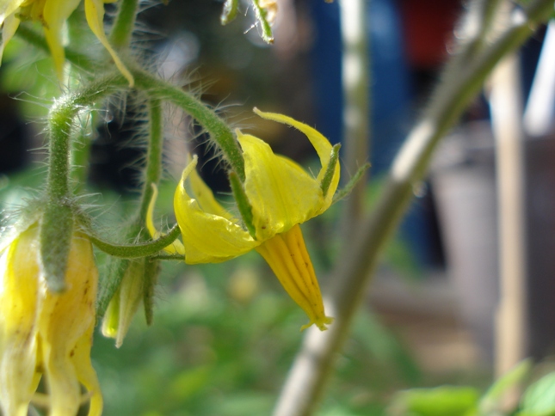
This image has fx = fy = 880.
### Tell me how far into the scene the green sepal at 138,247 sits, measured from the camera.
About 108 mm.

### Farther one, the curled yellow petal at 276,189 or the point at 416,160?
The point at 416,160 is further away.

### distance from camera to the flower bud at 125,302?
It's 119 mm away.

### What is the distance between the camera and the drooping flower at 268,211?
Roughly 110 mm from the viewpoint.

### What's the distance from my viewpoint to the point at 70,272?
Somewhere near 107 mm.

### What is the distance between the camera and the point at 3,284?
Roughly 107 mm from the viewpoint.

